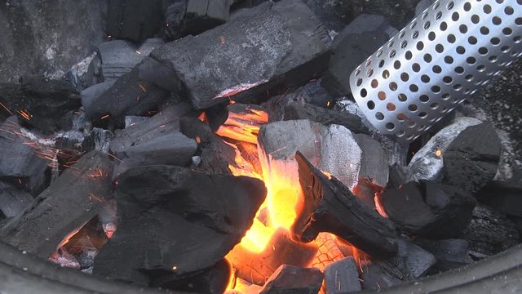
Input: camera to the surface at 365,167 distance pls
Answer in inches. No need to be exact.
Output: Approx. 23 inches.
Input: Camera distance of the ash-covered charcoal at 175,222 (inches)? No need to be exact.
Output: Approx. 21 inches.
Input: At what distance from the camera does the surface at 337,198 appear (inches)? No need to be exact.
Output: Approx. 21 inches.
